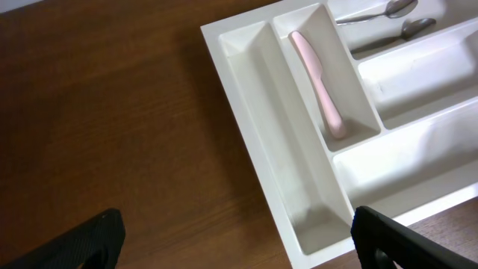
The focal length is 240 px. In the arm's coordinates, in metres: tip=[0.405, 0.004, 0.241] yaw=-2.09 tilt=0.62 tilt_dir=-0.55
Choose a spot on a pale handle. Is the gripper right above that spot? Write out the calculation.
Pale handle: at (306, 51)
Where the gripper would land: (235, 188)
Offset right in the picture ≈ 0.107 m
Offset up in the picture ≈ 0.206 m
Picture right, in the arm's axes = (cos(yaw), sin(yaw)) = (cos(-2.09), sin(-2.09)) = (-0.496, -0.868)
Picture up, in the arm's axes = (-sin(yaw), cos(yaw)) = (0.868, -0.496)
Move = offset right * picture right + offset up * picture up = 0.107 * (-0.496, -0.868) + 0.206 * (0.868, -0.496) = (0.126, -0.195) m
Target = tip + move = (0.405, 0.004) + (0.126, -0.195) = (0.531, -0.191) m
Distance to move = sqrt(0.126^2 + (-0.195)^2) = 0.232 m
Lined up (within 0.02 m)? 0.232 >= 0.02, so no
